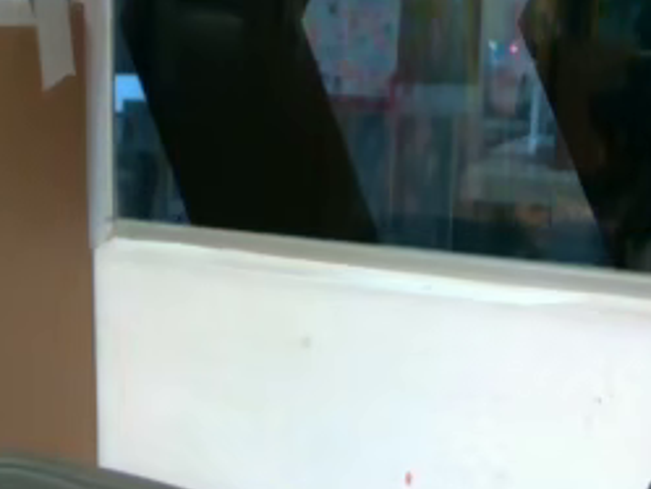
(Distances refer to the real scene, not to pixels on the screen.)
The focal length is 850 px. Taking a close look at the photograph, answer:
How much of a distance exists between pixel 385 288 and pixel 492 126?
0.176 meters

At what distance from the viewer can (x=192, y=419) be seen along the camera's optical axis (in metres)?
0.883

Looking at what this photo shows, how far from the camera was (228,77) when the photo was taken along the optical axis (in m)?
0.846

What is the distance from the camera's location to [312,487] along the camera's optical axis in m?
0.850

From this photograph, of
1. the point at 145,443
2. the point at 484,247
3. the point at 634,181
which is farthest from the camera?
the point at 145,443

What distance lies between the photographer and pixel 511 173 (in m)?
0.772

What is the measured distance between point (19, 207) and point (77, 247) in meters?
0.100

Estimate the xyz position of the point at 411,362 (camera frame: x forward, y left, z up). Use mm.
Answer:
(797, -78, -107)

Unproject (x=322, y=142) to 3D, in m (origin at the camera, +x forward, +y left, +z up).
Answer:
(0.826, 0.003, 0.100)

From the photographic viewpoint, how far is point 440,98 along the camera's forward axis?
78.0cm

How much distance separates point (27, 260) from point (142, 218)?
0.157 meters

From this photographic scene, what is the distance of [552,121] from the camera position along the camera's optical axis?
75.2cm

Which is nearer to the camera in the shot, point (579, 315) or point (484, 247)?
point (579, 315)

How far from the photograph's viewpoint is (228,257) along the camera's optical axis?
0.846 meters

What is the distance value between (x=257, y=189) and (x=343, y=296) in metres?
0.144

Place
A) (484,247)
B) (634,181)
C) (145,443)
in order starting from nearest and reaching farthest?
1. (634,181)
2. (484,247)
3. (145,443)

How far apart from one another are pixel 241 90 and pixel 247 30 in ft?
0.196

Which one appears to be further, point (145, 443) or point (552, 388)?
point (145, 443)

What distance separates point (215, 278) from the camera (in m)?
0.849

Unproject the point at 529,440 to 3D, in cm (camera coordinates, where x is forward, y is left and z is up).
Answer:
(77.3, -17.9, -17.2)

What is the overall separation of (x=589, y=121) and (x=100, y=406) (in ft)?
1.889

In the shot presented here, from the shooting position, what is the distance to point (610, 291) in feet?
2.441

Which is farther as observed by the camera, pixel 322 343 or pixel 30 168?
pixel 322 343
